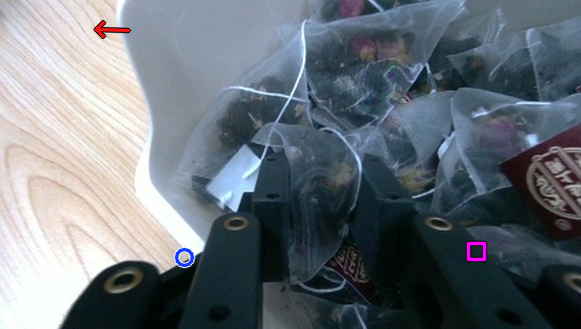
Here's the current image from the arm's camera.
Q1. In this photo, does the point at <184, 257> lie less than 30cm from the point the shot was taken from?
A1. yes

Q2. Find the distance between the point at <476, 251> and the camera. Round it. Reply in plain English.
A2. 6cm, roughly.

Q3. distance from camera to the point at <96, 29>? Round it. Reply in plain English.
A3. Approximately 23cm.

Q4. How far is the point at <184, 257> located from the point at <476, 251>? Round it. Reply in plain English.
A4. I get 13cm.

